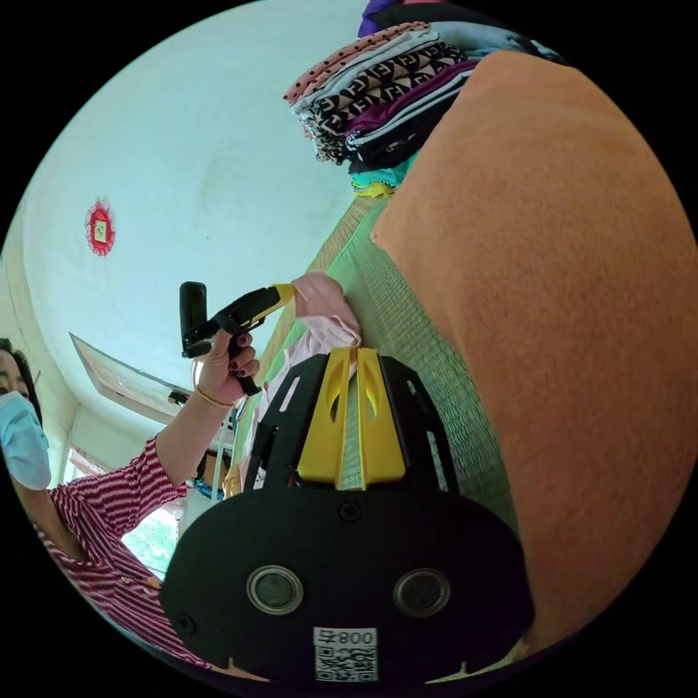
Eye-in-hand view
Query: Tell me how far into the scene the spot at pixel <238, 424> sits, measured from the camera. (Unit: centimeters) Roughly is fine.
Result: 141 centimetres.
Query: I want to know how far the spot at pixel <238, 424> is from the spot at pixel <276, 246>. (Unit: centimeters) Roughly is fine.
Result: 132 centimetres.
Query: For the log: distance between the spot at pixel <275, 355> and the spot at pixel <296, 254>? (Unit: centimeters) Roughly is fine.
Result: 47 centimetres.
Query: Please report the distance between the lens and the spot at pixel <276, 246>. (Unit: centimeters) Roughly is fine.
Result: 81 centimetres.
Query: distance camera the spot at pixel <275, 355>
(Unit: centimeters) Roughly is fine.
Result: 86 centimetres.
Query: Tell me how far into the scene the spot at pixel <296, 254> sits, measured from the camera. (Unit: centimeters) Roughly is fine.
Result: 85 centimetres.
